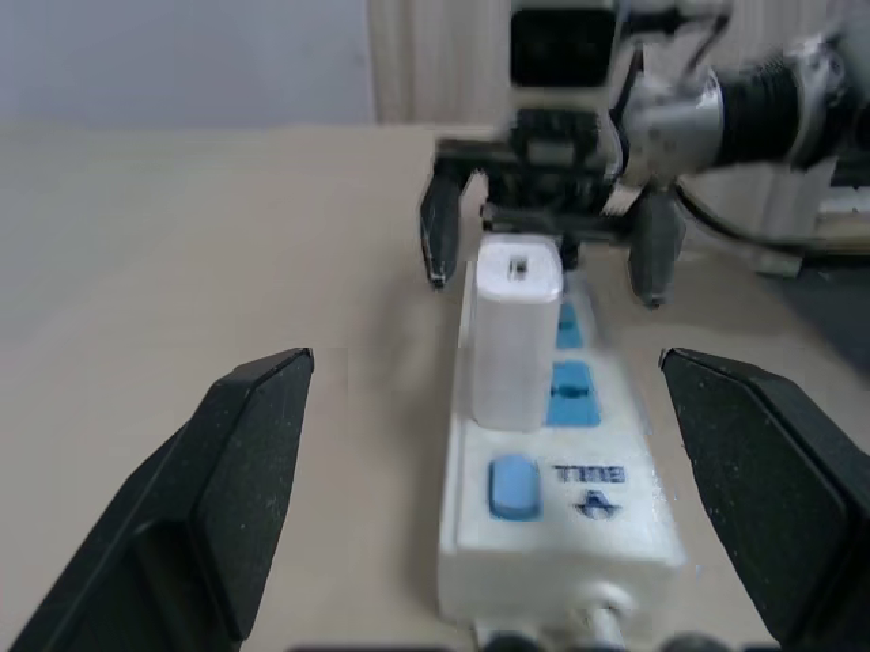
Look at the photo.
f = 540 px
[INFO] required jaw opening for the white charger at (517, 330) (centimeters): 2.4
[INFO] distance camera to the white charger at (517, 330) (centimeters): 14.8
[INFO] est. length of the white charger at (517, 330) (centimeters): 6.1
